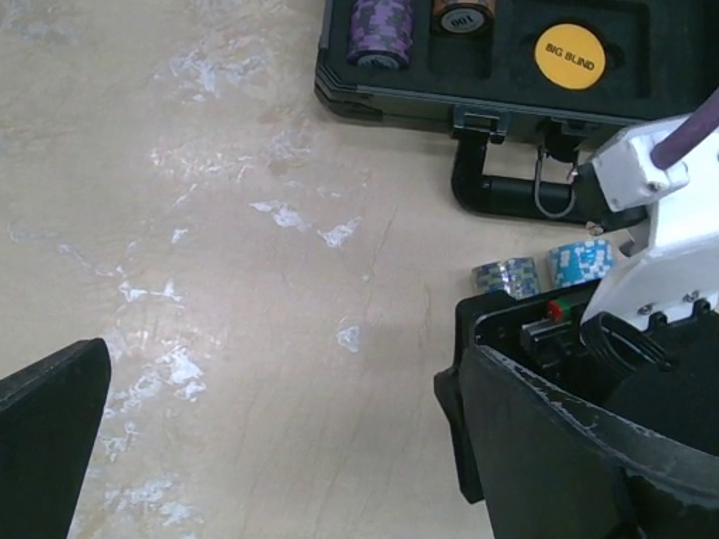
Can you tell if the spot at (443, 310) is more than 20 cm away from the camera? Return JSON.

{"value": true}

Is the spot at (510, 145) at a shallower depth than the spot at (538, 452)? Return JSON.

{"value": false}

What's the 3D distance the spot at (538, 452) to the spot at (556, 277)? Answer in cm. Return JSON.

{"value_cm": 32}

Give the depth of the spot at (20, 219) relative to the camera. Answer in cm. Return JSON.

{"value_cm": 39}

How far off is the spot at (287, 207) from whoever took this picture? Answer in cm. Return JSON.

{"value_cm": 41}

